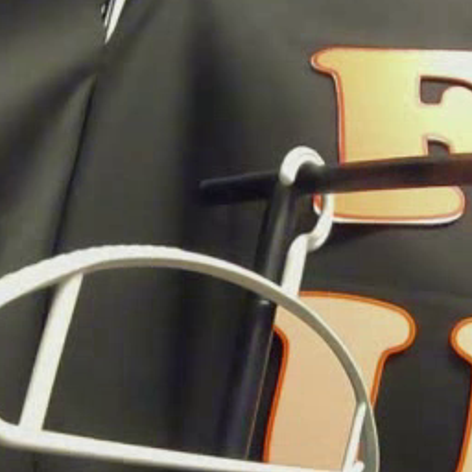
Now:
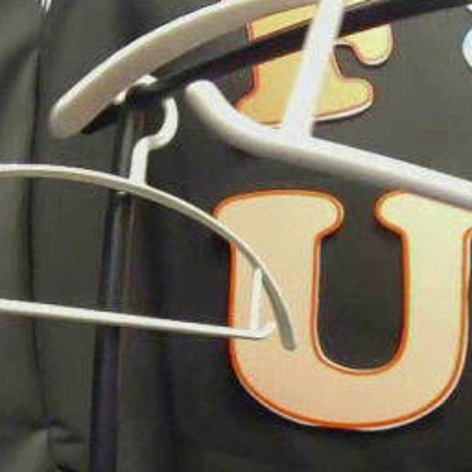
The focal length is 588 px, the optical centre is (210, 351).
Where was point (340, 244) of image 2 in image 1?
[405, 365]
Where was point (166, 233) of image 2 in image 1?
[204, 306]
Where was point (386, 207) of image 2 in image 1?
[464, 333]
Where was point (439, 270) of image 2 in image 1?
out of view
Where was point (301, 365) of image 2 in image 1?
out of view
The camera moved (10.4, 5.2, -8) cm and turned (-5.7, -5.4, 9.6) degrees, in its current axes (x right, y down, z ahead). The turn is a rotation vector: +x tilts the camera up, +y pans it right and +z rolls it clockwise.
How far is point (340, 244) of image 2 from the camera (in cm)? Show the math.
Same point in image 1: (405, 365)
Lens distortion: too large to triangulate
Estimated depth ≈ 63.7 cm
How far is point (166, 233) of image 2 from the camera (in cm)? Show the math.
Same point in image 1: (204, 306)
Lens distortion: too large to triangulate
Estimated depth ≈ 75.0 cm
